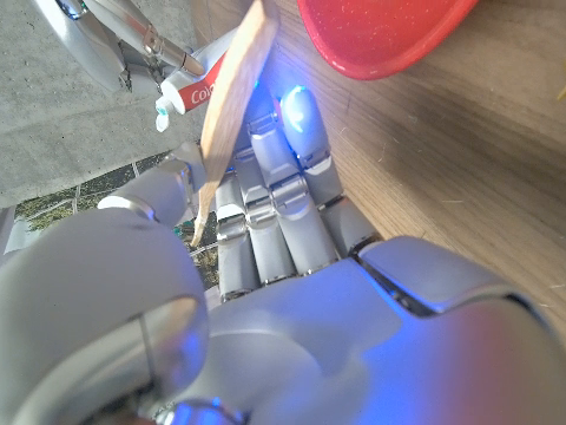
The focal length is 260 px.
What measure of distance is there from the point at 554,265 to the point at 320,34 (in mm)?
188

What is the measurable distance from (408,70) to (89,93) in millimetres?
934

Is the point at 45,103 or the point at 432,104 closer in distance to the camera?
the point at 432,104

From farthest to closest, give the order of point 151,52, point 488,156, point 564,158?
point 151,52 > point 488,156 > point 564,158

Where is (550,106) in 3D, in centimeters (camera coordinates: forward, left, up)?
(13.5, -12.8, 4.7)

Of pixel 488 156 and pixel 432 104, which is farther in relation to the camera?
pixel 432 104

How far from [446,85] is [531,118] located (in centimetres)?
5.0

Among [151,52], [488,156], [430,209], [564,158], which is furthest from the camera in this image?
[151,52]

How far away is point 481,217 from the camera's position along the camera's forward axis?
0.594ft

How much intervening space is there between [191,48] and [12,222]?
753 mm

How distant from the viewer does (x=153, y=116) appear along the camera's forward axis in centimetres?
90.9

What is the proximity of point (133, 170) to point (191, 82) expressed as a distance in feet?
2.493

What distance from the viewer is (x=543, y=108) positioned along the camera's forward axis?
0.138 m

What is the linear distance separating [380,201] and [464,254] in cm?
8.6

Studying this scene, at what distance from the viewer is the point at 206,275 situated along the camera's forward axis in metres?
0.652

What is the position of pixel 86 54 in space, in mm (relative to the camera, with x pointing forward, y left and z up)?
(266, 203, 149)

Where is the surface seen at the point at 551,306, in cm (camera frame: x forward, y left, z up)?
(16.1, -15.5, -5.0)

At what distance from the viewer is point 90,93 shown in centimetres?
78.7

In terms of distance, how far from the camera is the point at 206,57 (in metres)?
0.321

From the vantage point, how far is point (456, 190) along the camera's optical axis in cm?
19.1

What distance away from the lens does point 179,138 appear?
999mm

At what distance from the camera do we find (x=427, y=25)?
0.132 metres

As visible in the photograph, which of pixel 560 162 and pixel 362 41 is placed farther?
pixel 362 41
